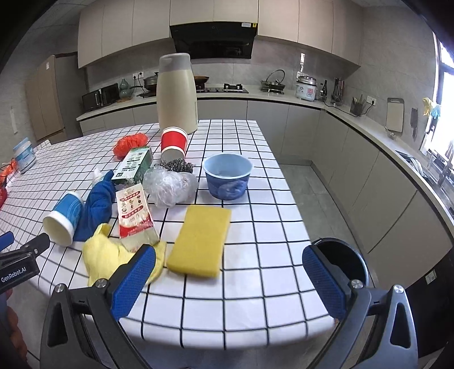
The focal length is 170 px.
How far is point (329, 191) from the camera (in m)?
1.65
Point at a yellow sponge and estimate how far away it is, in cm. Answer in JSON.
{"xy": [200, 244], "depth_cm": 20.3}
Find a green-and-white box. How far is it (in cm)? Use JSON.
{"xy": [133, 165], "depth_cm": 31.5}
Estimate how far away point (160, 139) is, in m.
0.50
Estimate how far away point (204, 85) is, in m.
1.70
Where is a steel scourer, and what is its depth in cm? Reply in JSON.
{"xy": [177, 166], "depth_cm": 31.1}
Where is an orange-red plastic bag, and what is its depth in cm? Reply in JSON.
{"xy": [130, 145], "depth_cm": 39.0}
